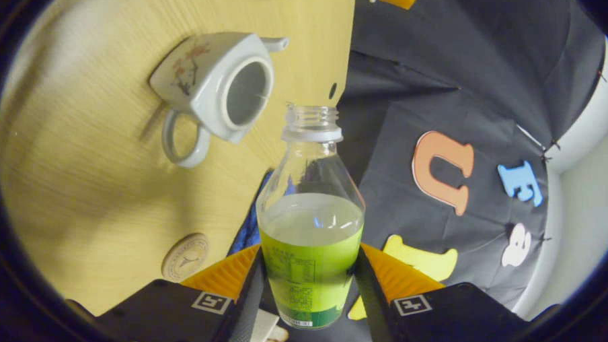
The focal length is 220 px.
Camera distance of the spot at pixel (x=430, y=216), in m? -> Approximately 0.632 metres.
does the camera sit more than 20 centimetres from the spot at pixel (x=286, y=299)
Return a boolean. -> false
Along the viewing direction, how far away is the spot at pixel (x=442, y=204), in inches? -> 25.6 inches, roughly.
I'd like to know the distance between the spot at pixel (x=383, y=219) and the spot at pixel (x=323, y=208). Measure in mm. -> I'd say 585 millimetres.
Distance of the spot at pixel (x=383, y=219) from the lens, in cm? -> Looks like 62.4 centimetres.
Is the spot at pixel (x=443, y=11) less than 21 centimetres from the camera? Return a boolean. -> false
